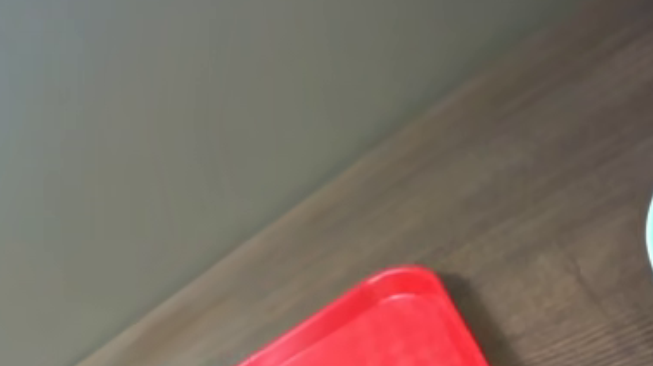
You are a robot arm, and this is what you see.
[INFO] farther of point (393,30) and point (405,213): point (393,30)
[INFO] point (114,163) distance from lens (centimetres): 60
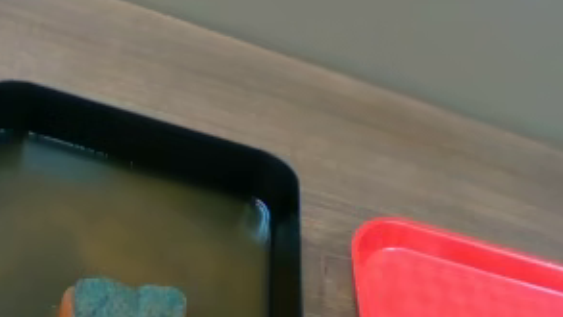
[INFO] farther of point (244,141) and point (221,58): point (221,58)
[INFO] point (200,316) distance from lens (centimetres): 31
